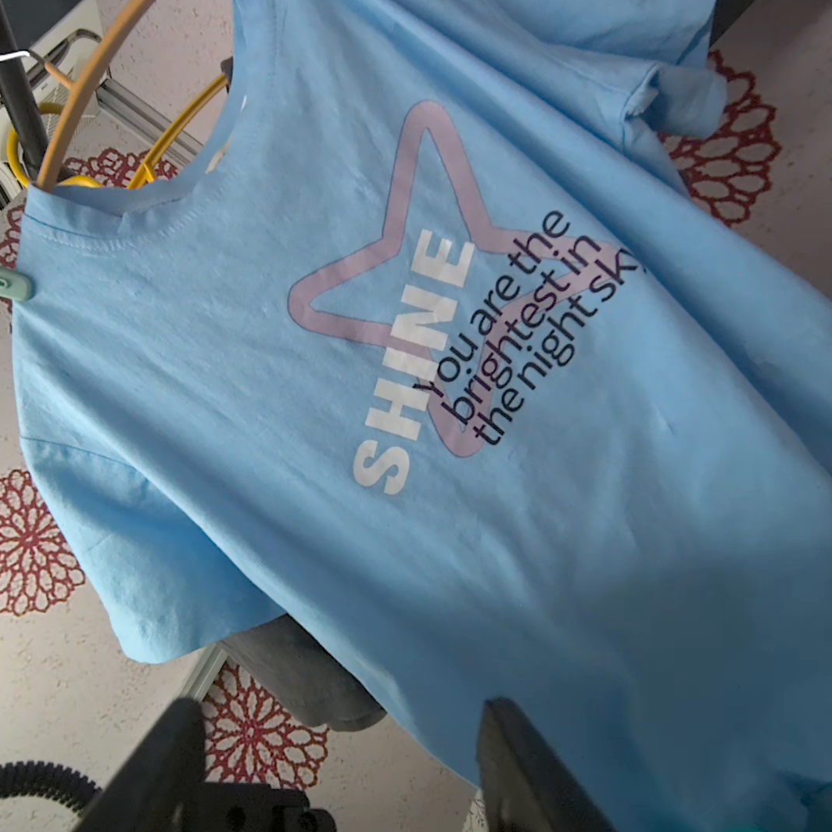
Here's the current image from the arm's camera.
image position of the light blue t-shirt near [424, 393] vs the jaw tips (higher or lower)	Higher.
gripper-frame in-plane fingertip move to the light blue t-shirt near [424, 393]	4.5 cm right, then 2.9 cm down.
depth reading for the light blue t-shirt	30.2 cm.
